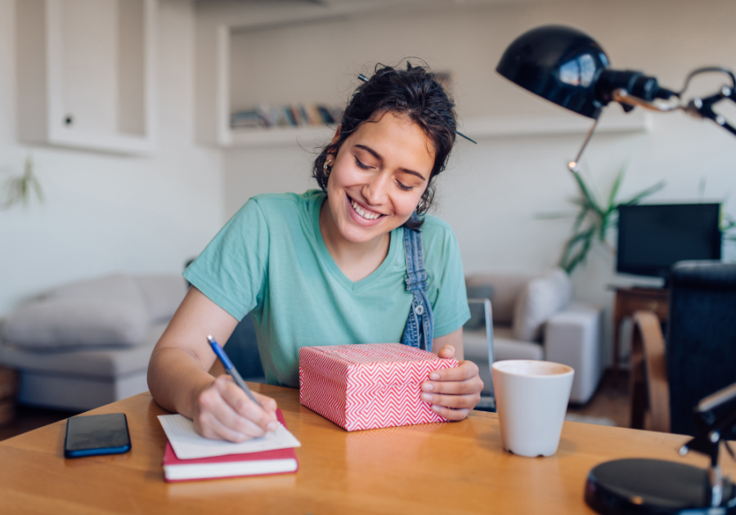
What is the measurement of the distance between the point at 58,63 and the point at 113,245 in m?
1.25

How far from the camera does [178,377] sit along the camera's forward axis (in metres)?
0.83

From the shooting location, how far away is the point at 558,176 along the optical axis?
163 inches

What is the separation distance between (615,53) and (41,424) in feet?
13.7

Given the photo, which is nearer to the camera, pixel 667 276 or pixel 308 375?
pixel 308 375

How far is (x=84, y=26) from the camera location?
379 cm

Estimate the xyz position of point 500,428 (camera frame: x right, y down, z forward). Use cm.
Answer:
(18, 23, 77)

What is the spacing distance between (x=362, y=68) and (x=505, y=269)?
3.16 metres

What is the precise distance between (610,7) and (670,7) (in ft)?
1.22

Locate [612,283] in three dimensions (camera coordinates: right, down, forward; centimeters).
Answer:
(171, 18, 397)

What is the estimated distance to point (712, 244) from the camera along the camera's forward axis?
335cm

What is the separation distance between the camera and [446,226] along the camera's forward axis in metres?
1.28

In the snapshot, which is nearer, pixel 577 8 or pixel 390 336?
pixel 390 336

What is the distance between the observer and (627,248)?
142 inches

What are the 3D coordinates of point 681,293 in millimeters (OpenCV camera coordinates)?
(820, 95, 1491)

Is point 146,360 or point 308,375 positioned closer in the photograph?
point 308,375

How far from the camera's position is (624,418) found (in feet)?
9.98

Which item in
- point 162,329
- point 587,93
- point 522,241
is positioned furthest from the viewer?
point 522,241

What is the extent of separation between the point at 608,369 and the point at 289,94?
3.37 meters

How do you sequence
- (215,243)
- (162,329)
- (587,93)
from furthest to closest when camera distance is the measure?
1. (162,329)
2. (215,243)
3. (587,93)

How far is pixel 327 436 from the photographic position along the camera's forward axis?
756 mm

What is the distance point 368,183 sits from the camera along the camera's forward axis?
1054mm

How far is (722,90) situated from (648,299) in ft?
10.4
